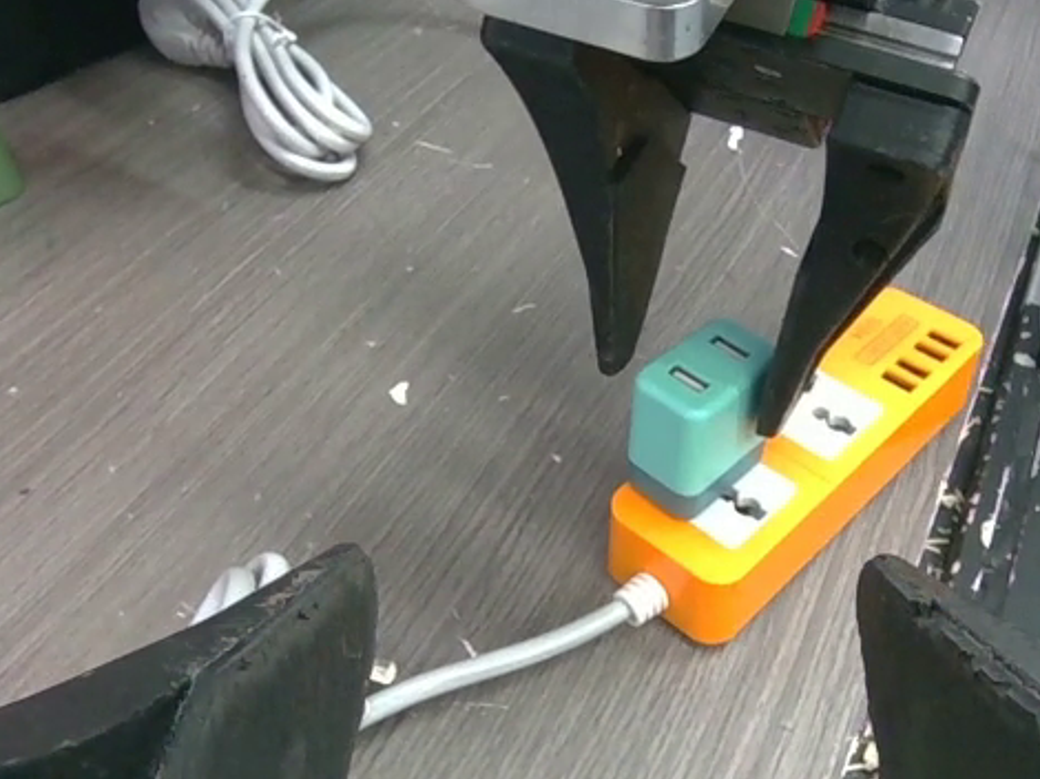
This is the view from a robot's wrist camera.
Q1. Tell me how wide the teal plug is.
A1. 3.6 cm.

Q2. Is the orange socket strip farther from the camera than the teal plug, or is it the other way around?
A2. The orange socket strip.

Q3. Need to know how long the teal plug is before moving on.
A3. 5.4 cm.

